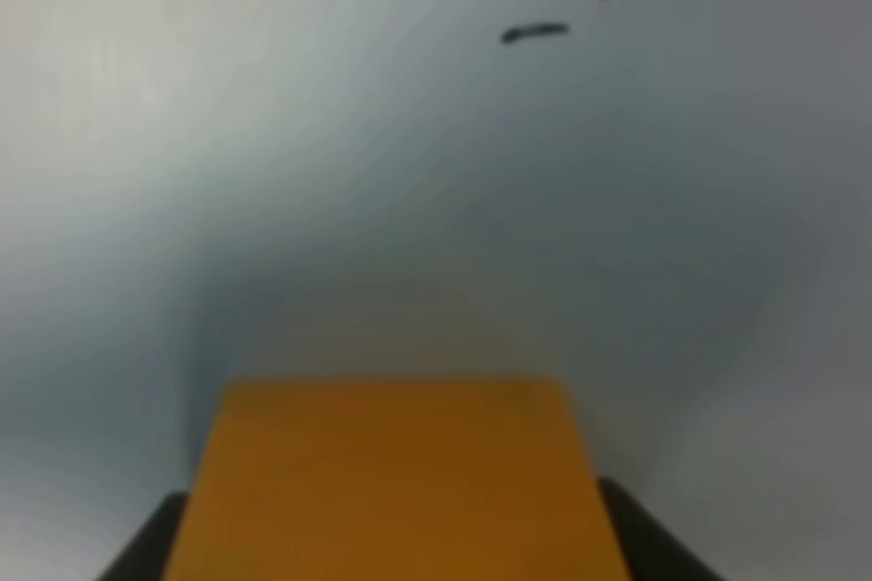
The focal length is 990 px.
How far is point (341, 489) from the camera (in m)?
0.101
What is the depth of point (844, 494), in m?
0.119
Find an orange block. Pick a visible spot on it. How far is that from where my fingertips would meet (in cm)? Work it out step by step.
Where the fingertips would meet: pixel (380, 542), depth ≈ 12.0 cm
Orange block: pixel (380, 527), depth ≈ 9.6 cm
Ahead = object depth − fingertip depth = 9.6 − 12.0 = -2.4 cm
Right of the fingertips ≈ -0.1 cm
Down from the fingertips ≈ -0.7 cm
Total distance = √(ahead² + right² + down²) = √((-2.4)² + (-0.1)² + (-0.7)²) = 2.5 cm
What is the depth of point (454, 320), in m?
0.114
